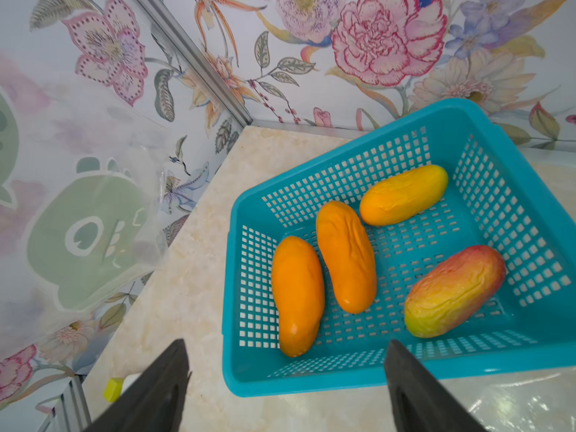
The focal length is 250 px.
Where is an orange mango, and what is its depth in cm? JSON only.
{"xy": [296, 275], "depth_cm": 34.5}
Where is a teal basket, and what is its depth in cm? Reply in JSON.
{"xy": [556, 318], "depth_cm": 21.4}
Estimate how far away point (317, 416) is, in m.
0.32
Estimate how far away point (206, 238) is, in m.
0.57
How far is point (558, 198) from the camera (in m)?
0.29
